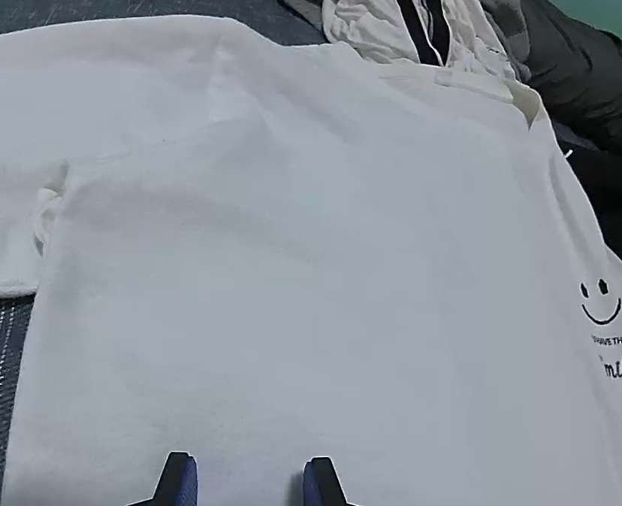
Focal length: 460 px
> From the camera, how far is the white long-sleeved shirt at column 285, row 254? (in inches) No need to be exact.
Estimated at 7 in.
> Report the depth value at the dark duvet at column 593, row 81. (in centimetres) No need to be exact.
The camera is 82 cm from the dark duvet at column 593, row 81.
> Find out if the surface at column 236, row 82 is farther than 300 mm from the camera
No.
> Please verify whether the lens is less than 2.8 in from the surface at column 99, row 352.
No.
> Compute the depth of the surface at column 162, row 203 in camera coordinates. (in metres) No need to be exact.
Roughly 0.15 m from the viewpoint.
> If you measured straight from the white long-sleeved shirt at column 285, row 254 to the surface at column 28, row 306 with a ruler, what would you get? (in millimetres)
90 mm or so.
